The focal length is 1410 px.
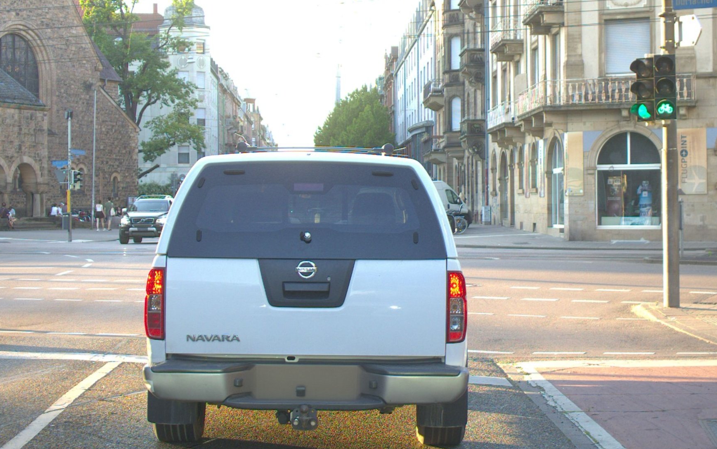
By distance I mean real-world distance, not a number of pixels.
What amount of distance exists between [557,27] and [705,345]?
40.3 meters

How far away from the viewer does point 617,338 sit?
14774 mm

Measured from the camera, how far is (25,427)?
9.07 metres

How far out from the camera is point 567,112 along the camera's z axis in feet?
162

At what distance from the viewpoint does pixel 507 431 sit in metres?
9.21

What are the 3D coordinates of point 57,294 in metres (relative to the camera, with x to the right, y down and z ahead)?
(-4.52, 1.05, 21.23)

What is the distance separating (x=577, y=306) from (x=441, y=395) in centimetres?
1185

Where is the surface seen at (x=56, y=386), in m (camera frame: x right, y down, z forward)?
(-2.30, 1.23, 10.80)

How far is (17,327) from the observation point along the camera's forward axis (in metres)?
16.1

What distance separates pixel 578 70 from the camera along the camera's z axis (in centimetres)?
4945

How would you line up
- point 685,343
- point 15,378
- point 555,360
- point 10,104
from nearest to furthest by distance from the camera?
point 15,378, point 555,360, point 685,343, point 10,104

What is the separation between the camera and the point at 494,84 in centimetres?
7563

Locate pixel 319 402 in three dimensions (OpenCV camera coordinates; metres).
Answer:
(-0.20, 0.92, 7.36)

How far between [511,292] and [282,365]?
13887 millimetres

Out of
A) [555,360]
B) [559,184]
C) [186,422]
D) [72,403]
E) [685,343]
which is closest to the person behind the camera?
[186,422]

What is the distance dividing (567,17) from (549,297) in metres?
31.5

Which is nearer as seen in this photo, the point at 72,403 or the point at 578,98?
the point at 72,403

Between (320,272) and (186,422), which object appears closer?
(320,272)

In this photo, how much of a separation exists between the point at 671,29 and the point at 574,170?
5928 millimetres

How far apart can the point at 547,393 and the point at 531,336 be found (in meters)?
3.98

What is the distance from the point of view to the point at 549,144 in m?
56.6

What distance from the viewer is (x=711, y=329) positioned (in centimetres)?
1529

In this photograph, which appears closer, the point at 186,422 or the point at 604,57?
the point at 186,422
